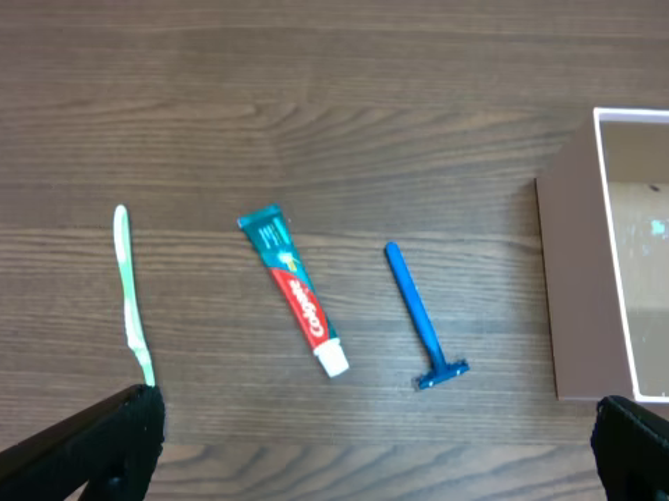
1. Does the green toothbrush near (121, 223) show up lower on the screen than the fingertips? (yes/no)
no
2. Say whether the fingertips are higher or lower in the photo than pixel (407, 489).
higher
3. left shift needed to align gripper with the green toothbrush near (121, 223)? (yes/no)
yes
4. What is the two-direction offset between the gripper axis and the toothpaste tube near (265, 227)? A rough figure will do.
left: 9 centimeters, down: 7 centimeters
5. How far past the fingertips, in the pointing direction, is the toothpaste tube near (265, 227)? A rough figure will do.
26 centimeters
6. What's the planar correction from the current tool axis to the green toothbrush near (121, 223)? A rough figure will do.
left: 20 centimeters, down: 7 centimeters
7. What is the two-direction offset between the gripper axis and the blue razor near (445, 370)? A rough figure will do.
right: 5 centimeters, down: 15 centimeters
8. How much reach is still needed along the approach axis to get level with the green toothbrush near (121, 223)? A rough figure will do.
26 centimeters
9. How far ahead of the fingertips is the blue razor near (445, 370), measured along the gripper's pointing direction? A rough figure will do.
19 centimeters
